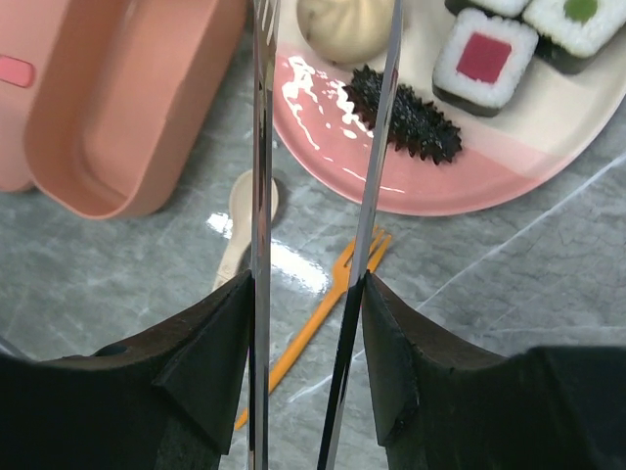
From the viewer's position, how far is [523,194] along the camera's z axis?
20.4cm

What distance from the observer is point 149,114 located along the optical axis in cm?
27.6

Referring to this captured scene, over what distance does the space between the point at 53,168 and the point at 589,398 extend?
32.3cm

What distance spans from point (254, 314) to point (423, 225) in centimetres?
13.2

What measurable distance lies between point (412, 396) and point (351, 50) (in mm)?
196

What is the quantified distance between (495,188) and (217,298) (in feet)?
0.548

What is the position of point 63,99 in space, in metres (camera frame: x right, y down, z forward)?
(-0.180, -0.093, 0.267)

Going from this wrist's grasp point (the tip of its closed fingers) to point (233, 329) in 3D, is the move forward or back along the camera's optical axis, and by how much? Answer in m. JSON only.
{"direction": "back", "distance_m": 0.035}

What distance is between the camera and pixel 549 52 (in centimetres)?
19.4

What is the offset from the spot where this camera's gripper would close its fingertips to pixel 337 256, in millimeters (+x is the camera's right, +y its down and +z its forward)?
(17, -3, 100)

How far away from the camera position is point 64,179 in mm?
271

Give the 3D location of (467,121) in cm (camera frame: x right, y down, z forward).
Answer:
(8.3, -6.2, 21.7)

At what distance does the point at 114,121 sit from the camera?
0.283m

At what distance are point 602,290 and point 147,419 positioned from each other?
0.778ft

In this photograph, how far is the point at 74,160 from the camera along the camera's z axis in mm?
287

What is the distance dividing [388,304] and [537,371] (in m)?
0.075

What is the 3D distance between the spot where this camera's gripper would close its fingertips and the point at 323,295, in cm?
10.6

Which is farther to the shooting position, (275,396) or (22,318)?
(22,318)

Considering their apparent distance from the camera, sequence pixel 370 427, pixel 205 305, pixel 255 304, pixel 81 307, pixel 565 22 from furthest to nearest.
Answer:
pixel 81 307, pixel 370 427, pixel 565 22, pixel 255 304, pixel 205 305

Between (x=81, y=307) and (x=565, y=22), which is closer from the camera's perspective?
(x=565, y=22)

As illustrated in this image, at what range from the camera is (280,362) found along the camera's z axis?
0.257 metres

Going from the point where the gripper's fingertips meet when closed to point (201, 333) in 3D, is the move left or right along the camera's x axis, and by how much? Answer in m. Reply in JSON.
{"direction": "left", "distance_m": 0.022}

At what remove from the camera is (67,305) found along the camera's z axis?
31.1 centimetres

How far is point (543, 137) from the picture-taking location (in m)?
0.207

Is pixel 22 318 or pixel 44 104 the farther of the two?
pixel 22 318

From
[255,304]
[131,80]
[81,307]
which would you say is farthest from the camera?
[81,307]

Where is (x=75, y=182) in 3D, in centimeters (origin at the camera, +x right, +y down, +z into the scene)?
(-17.9, -3.6, 27.9)
